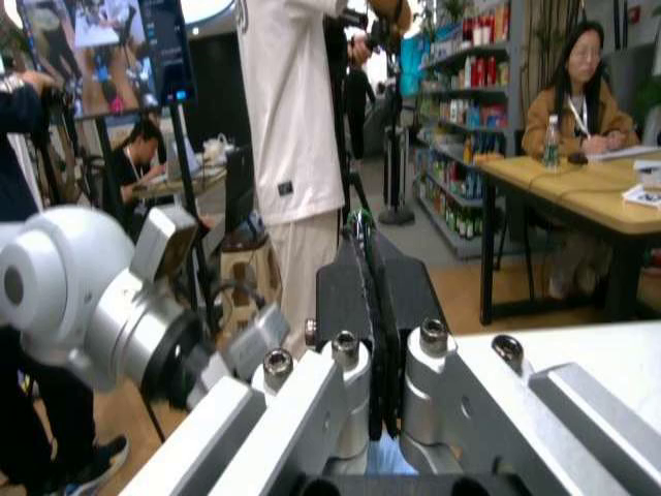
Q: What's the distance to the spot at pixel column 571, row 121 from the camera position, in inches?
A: ~69.8 in
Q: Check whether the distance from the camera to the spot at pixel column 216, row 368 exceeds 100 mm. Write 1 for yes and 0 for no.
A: 1
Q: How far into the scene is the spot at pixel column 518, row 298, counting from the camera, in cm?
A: ~218.1 cm
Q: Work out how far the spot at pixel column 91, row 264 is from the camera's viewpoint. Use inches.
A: ~10.9 in
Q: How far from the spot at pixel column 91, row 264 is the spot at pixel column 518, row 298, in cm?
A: ~240.8 cm
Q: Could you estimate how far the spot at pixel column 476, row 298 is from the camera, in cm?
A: ~225.9 cm
